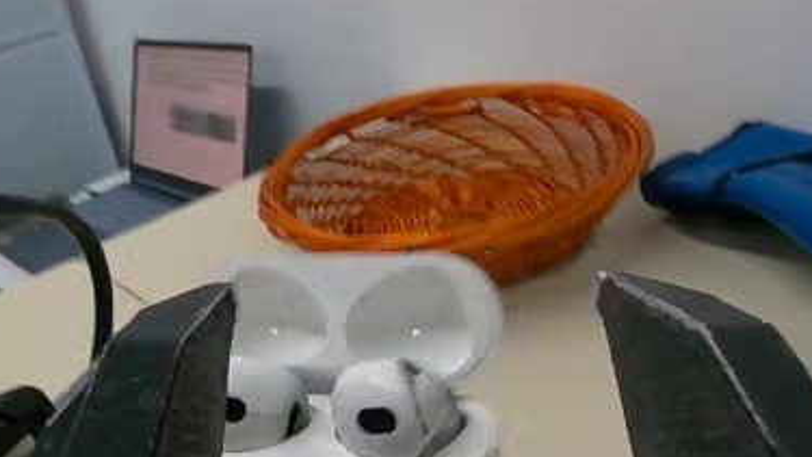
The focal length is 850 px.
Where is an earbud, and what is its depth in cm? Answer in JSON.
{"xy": [397, 412], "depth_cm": 12.5}
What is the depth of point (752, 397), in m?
0.07
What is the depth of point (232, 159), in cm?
107.2
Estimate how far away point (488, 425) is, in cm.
13.2
